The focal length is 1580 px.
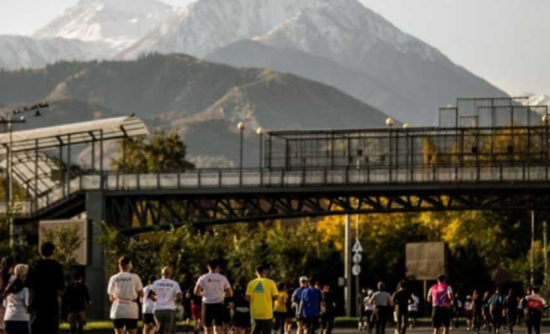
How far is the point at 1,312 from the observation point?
2694cm

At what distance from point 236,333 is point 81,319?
4825 millimetres

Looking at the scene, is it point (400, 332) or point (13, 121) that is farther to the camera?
point (13, 121)

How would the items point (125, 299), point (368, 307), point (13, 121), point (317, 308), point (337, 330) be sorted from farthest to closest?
point (13, 121) → point (337, 330) → point (368, 307) → point (317, 308) → point (125, 299)

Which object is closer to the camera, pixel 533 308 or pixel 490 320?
pixel 533 308

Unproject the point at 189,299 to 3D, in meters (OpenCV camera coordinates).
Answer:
(-3.06, 4.78, 56.95)

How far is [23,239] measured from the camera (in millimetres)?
73912

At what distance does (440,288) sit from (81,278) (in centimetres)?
862

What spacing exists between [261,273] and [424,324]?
46.1 meters

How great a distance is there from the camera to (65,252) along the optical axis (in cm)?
6943

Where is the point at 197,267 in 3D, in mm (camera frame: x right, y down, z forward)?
(-3621, 4710, 73905)

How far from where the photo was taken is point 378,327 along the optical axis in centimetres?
4337

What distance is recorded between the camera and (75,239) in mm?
69038

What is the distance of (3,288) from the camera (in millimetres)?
26825

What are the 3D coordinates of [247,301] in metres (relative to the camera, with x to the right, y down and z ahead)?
(-0.58, 2.82, 33.12)

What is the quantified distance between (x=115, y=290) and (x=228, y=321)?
50.0 ft

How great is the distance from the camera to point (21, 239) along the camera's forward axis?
70902mm

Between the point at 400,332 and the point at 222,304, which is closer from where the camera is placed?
the point at 222,304

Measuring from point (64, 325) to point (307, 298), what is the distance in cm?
1593

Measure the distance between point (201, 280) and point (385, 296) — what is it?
1491cm

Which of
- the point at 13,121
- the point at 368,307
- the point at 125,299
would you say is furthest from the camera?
the point at 13,121

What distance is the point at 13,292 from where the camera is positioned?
25.3 metres

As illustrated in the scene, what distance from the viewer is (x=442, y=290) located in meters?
38.2
